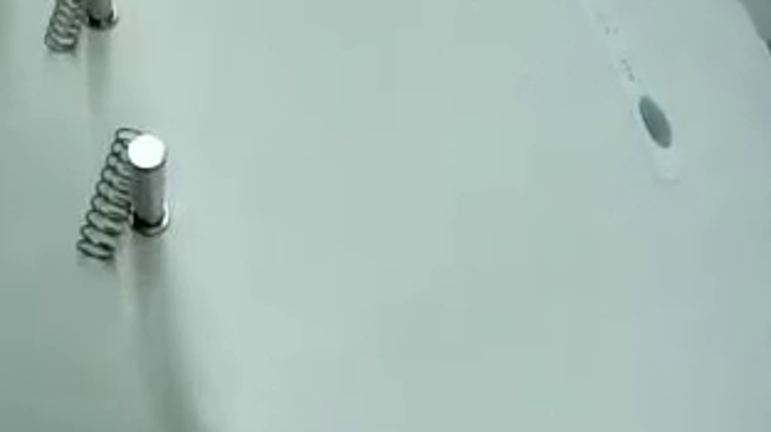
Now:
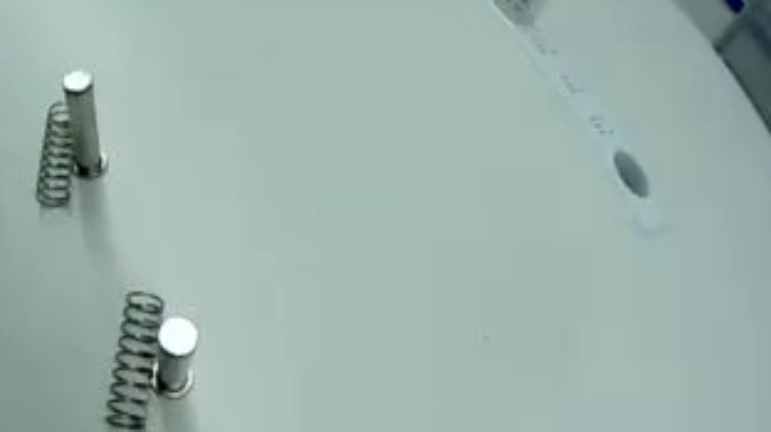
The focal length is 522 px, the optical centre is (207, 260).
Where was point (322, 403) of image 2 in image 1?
[296, 262]
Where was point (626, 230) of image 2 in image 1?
[641, 176]
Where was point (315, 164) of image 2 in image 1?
[324, 39]
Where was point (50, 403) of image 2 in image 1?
[29, 227]
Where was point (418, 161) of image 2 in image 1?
[431, 56]
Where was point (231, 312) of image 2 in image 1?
[217, 161]
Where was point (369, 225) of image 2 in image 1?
[370, 104]
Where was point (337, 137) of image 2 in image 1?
[350, 19]
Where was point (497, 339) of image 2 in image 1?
[488, 239]
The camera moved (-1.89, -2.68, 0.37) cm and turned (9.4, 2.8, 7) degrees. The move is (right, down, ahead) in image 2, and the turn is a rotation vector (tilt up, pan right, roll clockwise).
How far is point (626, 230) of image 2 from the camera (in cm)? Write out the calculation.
In image 1: (641, 176)
Lens distortion: too large to triangulate
Estimated depth: about 26.5 cm
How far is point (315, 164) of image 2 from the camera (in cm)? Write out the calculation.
In image 1: (324, 39)
Lens distortion: too large to triangulate
Estimated depth: about 25.2 cm
